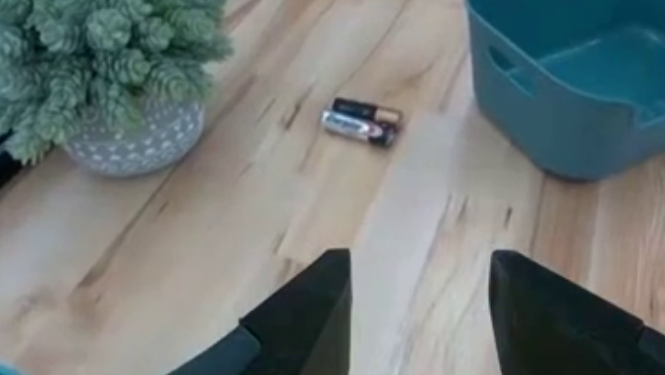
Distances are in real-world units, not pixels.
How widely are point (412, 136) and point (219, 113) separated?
5.45 inches

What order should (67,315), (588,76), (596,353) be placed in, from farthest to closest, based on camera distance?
(588,76)
(67,315)
(596,353)

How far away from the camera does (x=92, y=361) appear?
30.1 centimetres

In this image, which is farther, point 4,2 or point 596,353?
point 4,2

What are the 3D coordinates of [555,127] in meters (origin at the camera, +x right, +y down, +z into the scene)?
(0.128, -0.034, 0.332)

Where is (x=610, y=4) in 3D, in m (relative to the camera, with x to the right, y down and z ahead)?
(0.215, -0.141, 0.443)

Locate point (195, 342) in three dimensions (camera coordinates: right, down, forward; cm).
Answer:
(-6.8, 7.8, 30.4)

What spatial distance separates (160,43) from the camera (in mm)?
313

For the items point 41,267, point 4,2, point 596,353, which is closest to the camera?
point 596,353

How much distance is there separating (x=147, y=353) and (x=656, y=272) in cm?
27.0

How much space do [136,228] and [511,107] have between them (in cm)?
23.8

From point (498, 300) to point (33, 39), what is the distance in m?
0.29

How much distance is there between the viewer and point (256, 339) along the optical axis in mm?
72

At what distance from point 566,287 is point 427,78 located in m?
0.37

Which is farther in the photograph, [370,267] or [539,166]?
[539,166]

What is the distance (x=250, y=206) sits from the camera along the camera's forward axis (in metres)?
0.36

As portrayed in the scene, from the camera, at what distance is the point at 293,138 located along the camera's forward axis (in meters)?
0.41

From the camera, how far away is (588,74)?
0.43 meters

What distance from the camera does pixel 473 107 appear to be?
41.7cm

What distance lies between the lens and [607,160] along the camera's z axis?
1.109ft

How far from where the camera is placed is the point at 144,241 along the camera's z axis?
35.2 centimetres

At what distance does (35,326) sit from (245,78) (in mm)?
226
